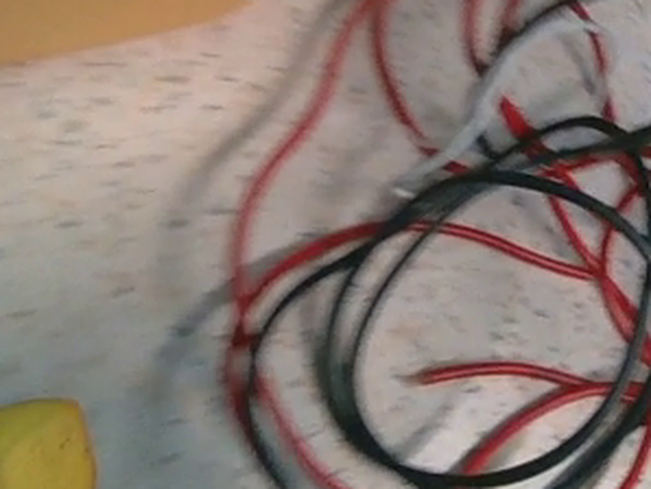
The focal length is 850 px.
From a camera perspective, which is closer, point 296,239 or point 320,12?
point 296,239

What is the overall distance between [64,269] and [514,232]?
11.4 cm

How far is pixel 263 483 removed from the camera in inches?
7.68

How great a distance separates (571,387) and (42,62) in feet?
0.516

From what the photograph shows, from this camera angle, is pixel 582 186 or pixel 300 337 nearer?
pixel 300 337

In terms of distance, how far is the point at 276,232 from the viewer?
0.216 metres

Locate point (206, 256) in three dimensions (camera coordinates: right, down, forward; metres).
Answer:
(-0.028, 0.002, 0.211)

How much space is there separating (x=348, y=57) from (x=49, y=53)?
0.079 meters

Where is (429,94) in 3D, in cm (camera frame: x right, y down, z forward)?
(3.0, -4.3, 24.1)

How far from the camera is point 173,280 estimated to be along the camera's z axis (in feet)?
0.678

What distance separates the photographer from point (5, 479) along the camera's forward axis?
8.5 cm

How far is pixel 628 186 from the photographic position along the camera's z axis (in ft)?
0.794

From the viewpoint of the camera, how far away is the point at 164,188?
0.702 ft

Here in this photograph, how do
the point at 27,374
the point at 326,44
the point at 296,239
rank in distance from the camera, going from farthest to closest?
the point at 326,44
the point at 296,239
the point at 27,374

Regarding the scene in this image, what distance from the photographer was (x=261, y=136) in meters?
0.225

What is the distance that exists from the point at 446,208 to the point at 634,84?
0.094m

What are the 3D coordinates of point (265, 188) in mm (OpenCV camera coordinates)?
(-15, -15, 220)

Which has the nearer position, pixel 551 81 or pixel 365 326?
pixel 365 326

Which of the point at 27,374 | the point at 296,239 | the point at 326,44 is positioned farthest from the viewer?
the point at 326,44

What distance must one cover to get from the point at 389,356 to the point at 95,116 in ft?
0.308

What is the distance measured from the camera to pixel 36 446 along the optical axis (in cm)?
9.0

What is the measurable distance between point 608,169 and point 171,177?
0.412 feet

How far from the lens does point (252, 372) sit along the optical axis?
201 mm
